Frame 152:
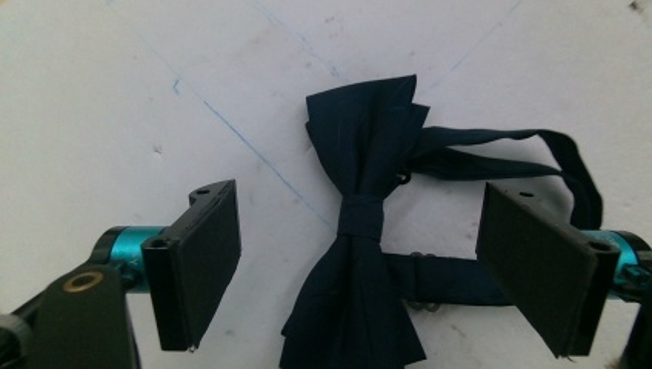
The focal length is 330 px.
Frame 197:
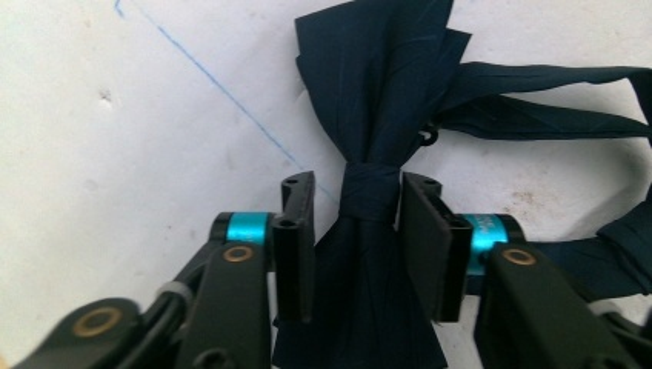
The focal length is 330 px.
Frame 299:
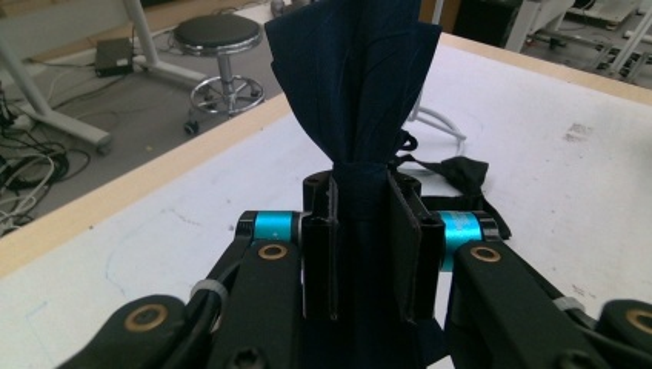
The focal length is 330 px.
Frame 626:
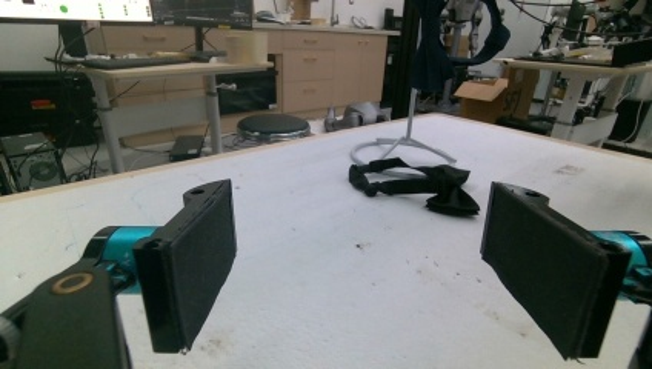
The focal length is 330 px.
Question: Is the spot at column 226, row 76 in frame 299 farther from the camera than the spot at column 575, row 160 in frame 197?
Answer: Yes

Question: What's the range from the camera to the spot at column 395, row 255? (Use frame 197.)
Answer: 0.086 metres

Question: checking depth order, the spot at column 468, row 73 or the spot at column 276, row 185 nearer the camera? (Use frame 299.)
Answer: The spot at column 276, row 185

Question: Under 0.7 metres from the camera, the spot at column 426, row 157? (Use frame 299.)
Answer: Yes

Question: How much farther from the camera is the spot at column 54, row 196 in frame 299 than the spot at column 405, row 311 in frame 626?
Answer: 0.984 metres

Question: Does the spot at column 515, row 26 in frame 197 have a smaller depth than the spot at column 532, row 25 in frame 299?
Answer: Yes

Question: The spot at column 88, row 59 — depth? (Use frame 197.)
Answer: 0.123 metres

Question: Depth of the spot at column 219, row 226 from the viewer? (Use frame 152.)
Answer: 0.088 metres

